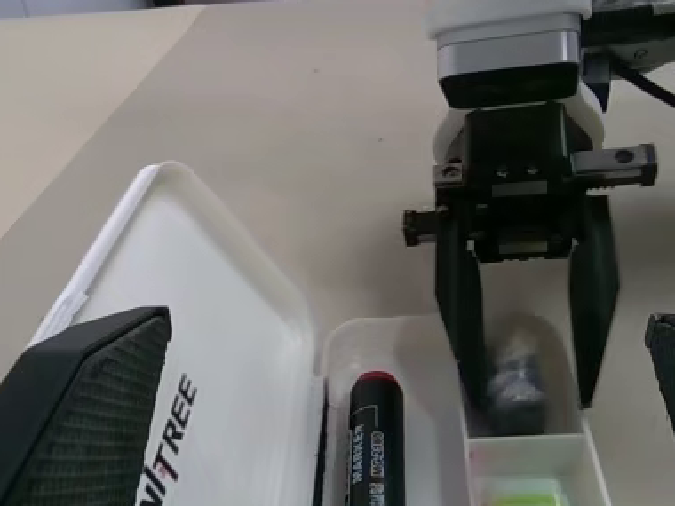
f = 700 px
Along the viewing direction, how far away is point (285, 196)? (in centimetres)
38.8 cm, roughly.

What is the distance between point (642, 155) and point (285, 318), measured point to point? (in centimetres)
Straight line: 14.2 cm.

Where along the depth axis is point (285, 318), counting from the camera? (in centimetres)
27.2 cm, roughly.

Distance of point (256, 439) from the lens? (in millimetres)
Approximately 228 mm.

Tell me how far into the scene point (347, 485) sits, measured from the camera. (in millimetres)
It's about 222 mm away.

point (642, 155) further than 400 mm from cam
No.

